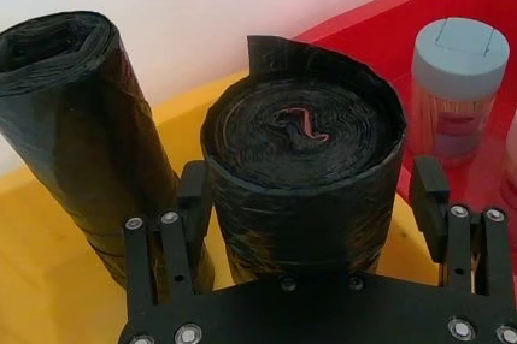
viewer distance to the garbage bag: 10.8 centimeters.
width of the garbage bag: 4.4 centimeters.
